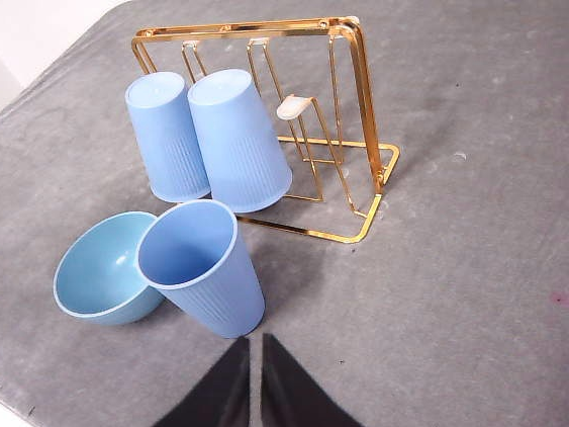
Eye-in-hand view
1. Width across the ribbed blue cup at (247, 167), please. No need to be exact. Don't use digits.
seven centimetres
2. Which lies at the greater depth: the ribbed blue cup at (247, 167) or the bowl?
the bowl
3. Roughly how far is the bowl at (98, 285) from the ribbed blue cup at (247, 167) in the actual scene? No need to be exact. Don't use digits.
twenty centimetres
